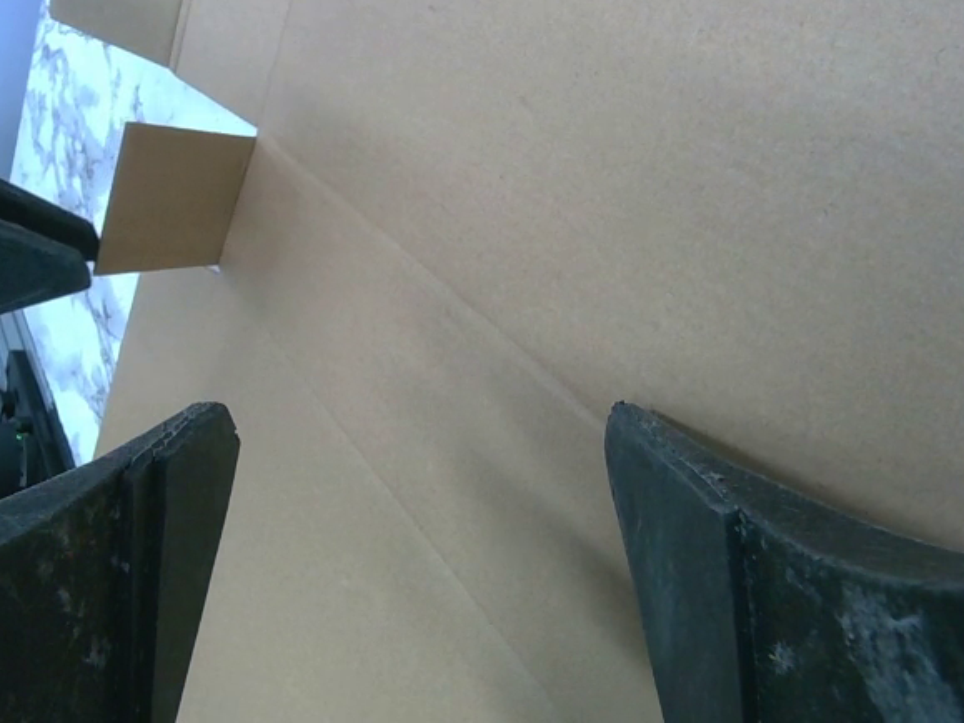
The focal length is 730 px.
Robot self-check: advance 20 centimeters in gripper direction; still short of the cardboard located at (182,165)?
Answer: No
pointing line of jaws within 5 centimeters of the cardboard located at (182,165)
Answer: No
